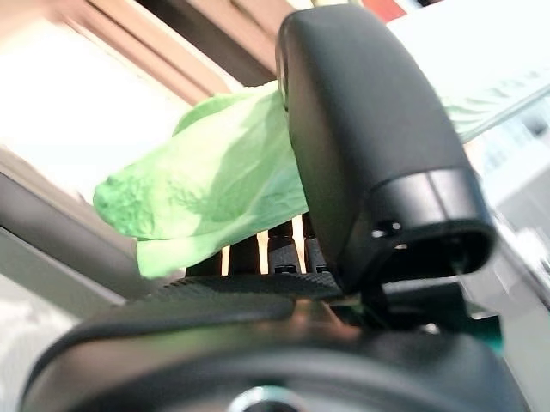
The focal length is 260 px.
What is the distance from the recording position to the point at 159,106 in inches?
20.09

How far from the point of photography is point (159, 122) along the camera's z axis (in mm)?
496

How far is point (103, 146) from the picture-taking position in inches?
16.95

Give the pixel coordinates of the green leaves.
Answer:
(207, 190)
